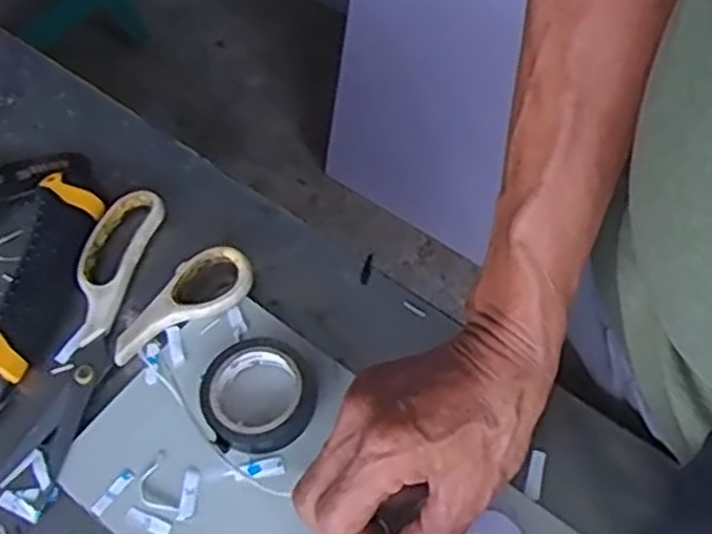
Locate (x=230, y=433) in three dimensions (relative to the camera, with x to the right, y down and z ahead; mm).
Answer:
(-64, 86, 420)

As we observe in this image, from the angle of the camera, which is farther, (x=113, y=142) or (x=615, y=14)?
(x=113, y=142)

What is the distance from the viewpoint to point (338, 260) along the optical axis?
492mm

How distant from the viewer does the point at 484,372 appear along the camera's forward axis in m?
0.36

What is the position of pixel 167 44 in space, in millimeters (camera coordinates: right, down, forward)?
(-361, -428, 1575)

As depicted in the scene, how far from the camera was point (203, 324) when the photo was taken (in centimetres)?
46.6

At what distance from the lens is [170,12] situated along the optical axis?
1593 millimetres

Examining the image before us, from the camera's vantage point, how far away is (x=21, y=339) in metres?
0.47

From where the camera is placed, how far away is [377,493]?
1.124ft

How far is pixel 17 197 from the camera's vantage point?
1.723 ft

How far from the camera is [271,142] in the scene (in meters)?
1.50

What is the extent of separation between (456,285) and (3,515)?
0.94m

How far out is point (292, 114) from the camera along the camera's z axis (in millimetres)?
1525

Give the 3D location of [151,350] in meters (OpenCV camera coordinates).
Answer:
(-0.115, 0.047, 0.464)

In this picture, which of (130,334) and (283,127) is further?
(283,127)

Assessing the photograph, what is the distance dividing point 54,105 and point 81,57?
1.02 m

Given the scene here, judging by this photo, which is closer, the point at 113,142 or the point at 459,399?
the point at 459,399

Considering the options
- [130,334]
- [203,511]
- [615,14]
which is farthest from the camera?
[130,334]

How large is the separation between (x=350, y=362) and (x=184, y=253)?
0.12 m

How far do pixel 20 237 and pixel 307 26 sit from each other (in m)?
1.23

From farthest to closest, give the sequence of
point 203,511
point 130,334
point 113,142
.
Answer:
point 113,142
point 130,334
point 203,511

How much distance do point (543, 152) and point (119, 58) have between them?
134.1cm

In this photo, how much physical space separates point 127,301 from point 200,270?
0.05 m
